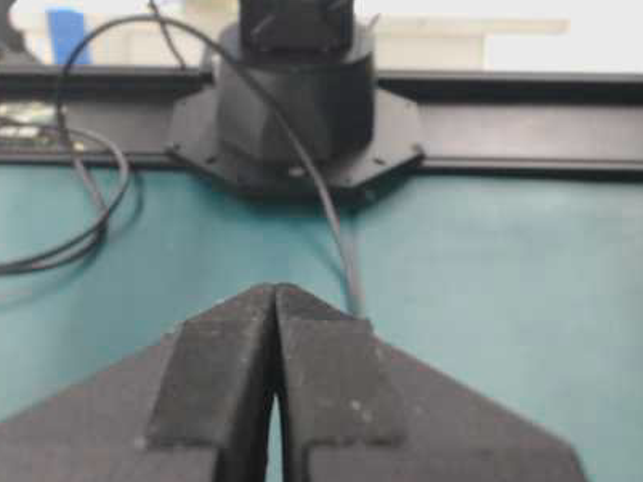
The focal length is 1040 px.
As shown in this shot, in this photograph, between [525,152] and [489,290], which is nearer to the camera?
[489,290]

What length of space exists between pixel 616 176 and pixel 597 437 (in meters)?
0.26

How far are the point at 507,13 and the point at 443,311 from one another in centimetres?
68.2

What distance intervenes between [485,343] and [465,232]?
109 millimetres

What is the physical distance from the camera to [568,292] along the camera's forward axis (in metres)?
0.56

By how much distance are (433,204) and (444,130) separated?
0.09m

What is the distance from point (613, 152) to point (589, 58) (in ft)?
6.82

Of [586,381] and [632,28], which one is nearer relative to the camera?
[586,381]

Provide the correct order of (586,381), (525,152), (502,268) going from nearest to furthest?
(586,381) < (502,268) < (525,152)

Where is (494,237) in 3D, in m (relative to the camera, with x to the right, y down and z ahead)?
(0.100, -0.002, 0.608)

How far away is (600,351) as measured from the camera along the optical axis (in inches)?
20.26

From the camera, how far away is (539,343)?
0.52m

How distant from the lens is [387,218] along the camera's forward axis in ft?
2.03

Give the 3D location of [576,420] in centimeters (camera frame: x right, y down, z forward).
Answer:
(11.4, 8.1, 46.8)

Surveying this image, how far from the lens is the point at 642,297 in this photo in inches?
22.09

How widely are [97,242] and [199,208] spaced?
0.07 metres

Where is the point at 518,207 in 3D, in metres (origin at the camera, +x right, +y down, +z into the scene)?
(0.120, -0.020, 0.641)

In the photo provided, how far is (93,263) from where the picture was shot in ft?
1.93

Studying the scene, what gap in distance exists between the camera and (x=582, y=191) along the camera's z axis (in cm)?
66.5

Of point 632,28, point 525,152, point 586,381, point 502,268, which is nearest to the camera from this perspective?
point 586,381

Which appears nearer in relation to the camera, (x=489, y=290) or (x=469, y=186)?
(x=489, y=290)

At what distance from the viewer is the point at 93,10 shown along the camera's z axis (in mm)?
1128

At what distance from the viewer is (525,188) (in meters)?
0.67
